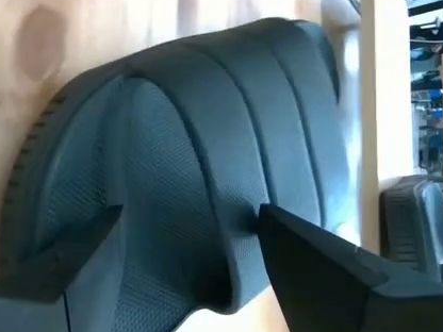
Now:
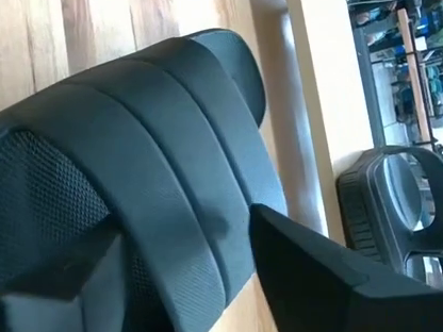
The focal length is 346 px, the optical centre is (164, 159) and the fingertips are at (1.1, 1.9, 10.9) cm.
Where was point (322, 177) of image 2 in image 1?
[366, 189]
